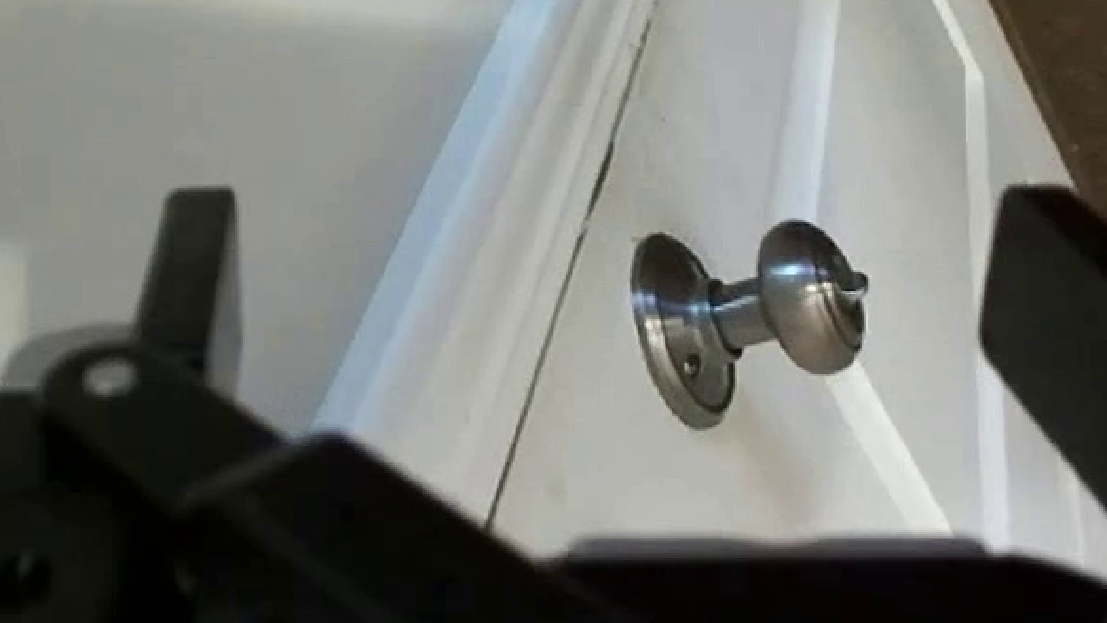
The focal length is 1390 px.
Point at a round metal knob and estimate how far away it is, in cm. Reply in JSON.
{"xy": [705, 318], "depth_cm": 47.7}
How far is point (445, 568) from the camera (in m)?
0.086
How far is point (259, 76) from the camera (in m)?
0.326
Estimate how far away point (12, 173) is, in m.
0.254
